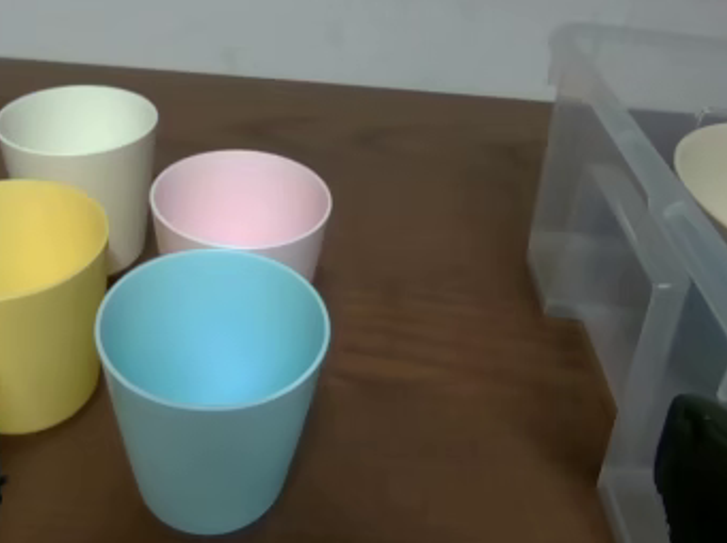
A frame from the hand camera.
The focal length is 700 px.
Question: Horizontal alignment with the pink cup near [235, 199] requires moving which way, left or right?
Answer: Left

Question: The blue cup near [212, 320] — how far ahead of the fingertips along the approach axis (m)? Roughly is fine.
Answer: Approx. 0.15 m

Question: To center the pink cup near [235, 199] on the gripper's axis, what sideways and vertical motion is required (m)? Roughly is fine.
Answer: 0.04 m left / 0.08 m down

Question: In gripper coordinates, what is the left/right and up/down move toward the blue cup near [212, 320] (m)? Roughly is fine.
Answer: 0.04 m left / 0.09 m down

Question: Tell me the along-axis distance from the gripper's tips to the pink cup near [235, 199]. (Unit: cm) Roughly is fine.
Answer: Approx. 23 cm

